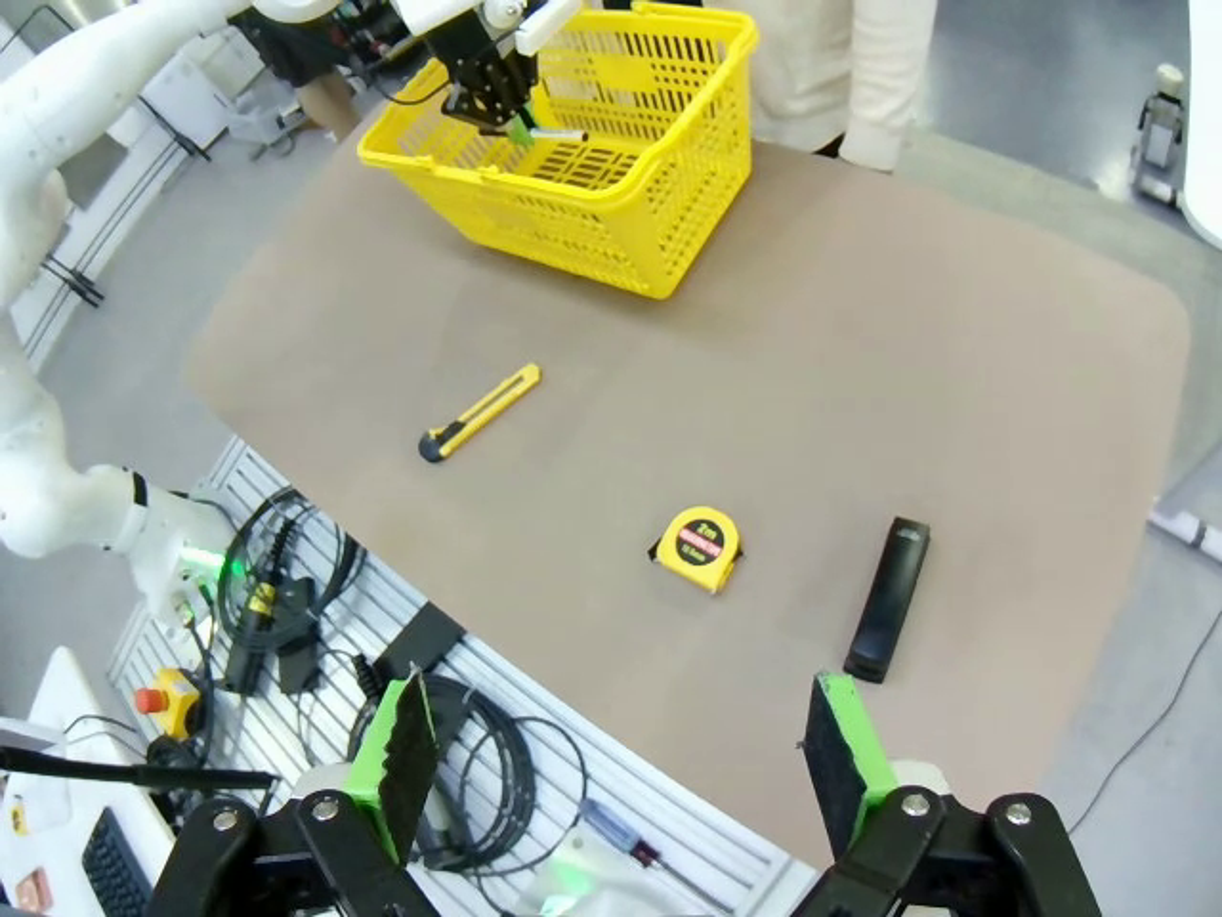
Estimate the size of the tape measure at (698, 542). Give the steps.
Actual span ≈ 6.0 cm
Edges: (668, 525), (733, 562)
Apparent span = √((733 − 668)² + (562 − 525)²) = 75 px
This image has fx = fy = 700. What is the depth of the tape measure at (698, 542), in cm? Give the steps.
Distance = focal length × actual span / apparent span = 700 × 6.0 / 75 = 56.0 cm
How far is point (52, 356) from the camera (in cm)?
306.7
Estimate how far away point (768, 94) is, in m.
0.724
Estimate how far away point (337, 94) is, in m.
2.101
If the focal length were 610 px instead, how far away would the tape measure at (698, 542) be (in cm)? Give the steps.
Distance = focal length × actual span / apparent span = 610 × 6.0 / 75 = 48.8 cm
